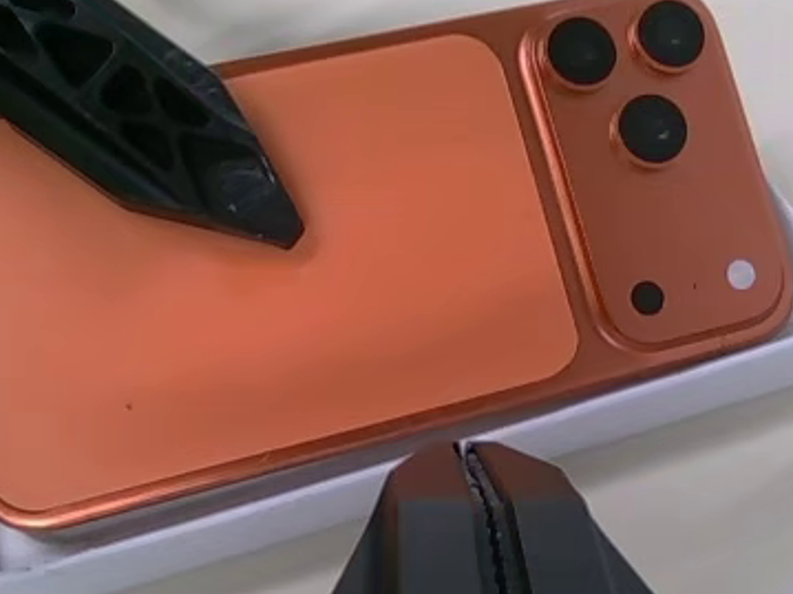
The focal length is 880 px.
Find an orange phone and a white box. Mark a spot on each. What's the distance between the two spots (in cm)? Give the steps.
Orange phone: pixel (526, 186), depth ≈ 17.2 cm
White box: pixel (36, 573), depth ≈ 16.0 cm
Gap in the image plane ≈ 11.9 cm
Depth gap = 17.2 - 16.0 = 1.2 cm
Total distance = √(gap in the image plane² + depth gap²) = √(11.9² + 1.2²) = 12.0 cm
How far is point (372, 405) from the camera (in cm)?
16.0
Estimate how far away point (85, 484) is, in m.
0.151
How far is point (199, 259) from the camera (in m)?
0.156
